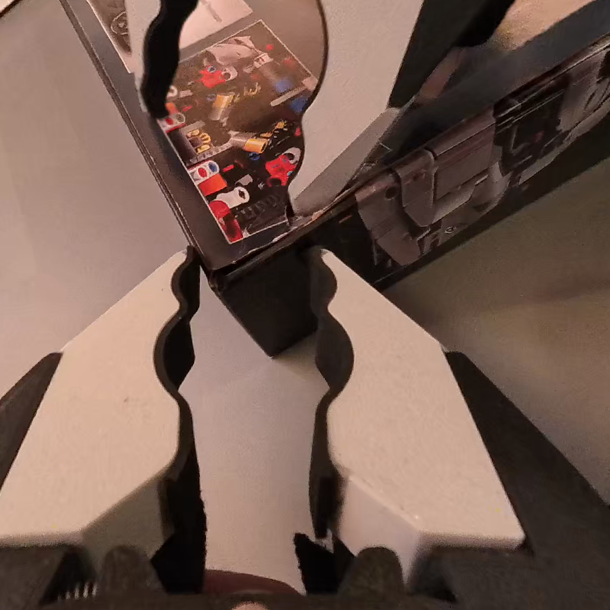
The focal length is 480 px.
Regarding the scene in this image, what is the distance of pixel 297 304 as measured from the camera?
17.6cm

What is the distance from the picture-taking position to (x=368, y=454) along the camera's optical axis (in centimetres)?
7.5

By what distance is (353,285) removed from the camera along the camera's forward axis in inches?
4.55

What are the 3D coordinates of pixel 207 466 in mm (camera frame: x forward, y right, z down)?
(186, -40, 64)

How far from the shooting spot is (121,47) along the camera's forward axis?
20.3 centimetres

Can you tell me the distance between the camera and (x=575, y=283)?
0.633ft

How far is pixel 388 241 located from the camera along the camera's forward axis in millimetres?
173

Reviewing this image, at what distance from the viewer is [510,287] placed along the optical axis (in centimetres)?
19.7

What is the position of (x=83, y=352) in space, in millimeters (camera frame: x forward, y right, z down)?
(89, -44, 9)

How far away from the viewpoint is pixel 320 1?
11.1cm

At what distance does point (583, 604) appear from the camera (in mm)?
59

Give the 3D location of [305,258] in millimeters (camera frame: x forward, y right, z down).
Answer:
(154, -1, -15)
